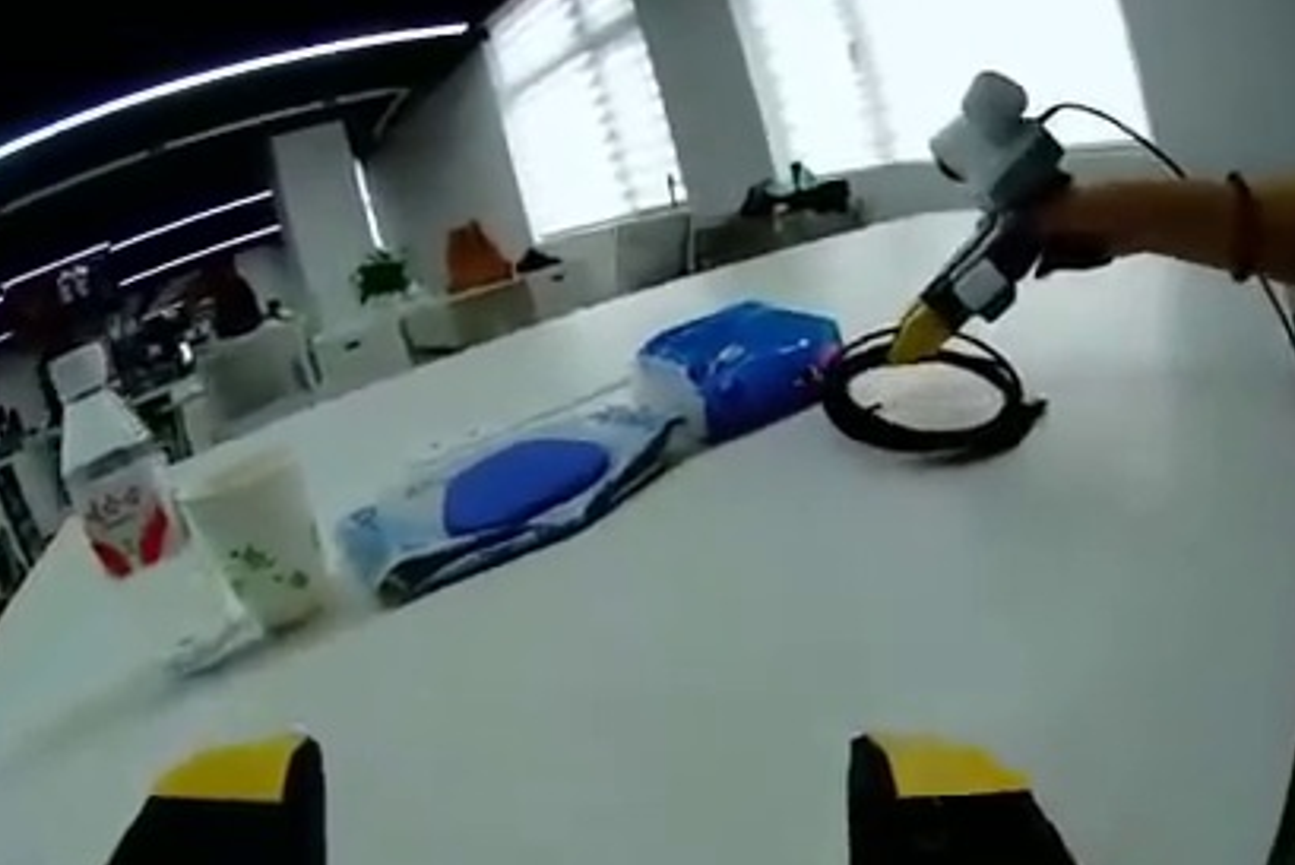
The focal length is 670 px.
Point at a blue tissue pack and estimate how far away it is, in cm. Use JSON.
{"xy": [729, 372], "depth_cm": 45.0}
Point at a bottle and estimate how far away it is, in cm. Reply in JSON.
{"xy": [112, 461], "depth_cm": 26.5}
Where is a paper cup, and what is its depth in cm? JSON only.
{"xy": [251, 508], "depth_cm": 31.0}
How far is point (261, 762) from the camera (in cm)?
8.9
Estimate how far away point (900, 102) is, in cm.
233.0
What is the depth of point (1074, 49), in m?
1.627
